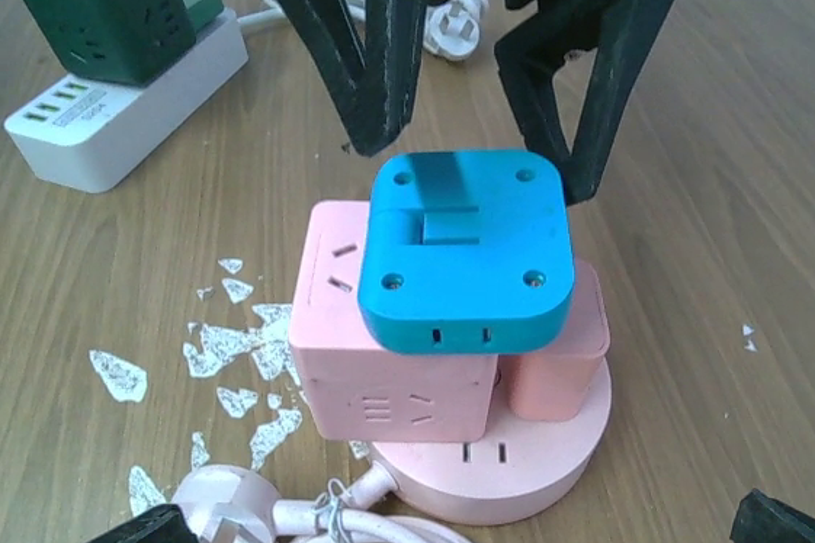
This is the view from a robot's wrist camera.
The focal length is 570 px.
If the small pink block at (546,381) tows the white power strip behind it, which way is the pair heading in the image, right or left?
right
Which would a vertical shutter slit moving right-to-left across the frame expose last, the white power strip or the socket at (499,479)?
the white power strip
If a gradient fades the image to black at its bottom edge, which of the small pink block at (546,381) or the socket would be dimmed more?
the socket
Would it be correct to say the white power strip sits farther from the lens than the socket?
yes
